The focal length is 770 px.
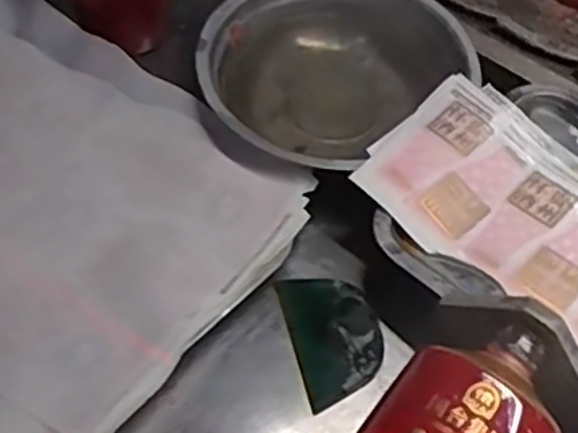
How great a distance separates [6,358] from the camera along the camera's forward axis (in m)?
0.47

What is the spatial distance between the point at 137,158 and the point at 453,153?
0.23 meters

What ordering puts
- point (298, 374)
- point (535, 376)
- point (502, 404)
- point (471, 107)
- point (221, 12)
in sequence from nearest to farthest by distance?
point (502, 404), point (535, 376), point (298, 374), point (471, 107), point (221, 12)

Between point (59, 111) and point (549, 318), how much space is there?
39.7cm

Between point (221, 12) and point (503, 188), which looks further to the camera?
point (221, 12)

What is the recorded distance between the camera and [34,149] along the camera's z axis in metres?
0.58

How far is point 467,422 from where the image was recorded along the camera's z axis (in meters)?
0.32

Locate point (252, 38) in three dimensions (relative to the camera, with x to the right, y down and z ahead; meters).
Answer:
(-0.029, -0.143, 0.629)

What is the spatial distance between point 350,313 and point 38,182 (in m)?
0.24

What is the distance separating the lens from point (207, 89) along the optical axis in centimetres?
54.7

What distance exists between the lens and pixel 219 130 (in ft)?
1.81

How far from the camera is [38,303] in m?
0.50

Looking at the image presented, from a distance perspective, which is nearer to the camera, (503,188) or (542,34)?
(503,188)

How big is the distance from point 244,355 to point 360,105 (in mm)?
238

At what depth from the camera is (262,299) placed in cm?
51.4

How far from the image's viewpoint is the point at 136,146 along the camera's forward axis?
0.57 metres

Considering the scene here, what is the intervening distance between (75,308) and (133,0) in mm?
290

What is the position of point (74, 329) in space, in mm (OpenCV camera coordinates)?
(-135, 71, 488)

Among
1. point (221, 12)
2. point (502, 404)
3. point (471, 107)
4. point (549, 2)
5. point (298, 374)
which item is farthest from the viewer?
point (549, 2)

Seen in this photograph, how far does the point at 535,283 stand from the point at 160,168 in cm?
27.2

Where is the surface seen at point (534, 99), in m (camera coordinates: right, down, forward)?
(0.182, -0.087, 0.567)

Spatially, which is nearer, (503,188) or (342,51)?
(503,188)

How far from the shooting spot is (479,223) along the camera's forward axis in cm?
50.1
